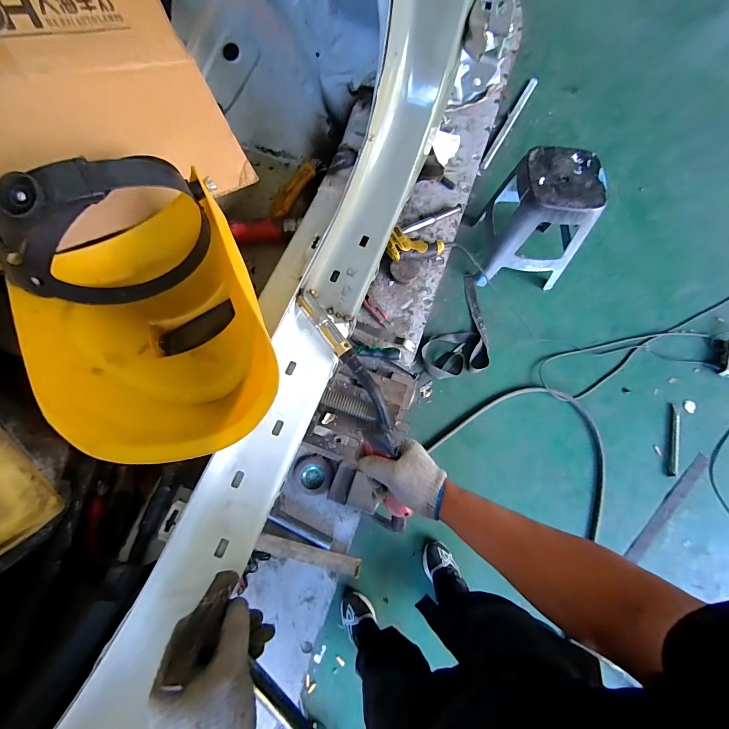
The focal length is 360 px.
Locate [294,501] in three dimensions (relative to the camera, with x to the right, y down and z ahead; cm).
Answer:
(-16.6, 32.4, 85.0)

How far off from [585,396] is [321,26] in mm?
1524

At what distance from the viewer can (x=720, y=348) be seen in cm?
161.7

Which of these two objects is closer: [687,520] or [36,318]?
[36,318]

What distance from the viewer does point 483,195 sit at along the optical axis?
1.830 metres

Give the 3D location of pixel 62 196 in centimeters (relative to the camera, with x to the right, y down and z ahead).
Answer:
(-24.4, -13.6, 29.0)

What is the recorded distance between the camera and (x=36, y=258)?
38.9 centimetres

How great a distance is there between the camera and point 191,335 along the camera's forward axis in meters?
0.498

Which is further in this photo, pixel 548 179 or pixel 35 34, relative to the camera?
pixel 548 179

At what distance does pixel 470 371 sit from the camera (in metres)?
1.527

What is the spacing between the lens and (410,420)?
140.9 centimetres

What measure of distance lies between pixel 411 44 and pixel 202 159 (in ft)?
1.062

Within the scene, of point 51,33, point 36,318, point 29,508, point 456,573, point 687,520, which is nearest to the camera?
point 29,508

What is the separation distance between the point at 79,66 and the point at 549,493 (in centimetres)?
169.4

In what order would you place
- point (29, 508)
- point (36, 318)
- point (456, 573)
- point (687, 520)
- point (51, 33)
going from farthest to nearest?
point (687, 520) > point (456, 573) > point (51, 33) > point (36, 318) > point (29, 508)

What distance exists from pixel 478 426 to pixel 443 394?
189mm

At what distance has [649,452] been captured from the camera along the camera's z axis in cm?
146.7

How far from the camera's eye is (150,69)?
1.562 feet

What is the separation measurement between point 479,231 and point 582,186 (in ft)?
1.533

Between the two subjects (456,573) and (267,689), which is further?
(456,573)

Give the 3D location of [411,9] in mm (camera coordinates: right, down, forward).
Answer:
(58, -440, 443)

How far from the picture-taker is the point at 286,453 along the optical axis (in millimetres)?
454

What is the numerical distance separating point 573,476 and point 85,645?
1.566m
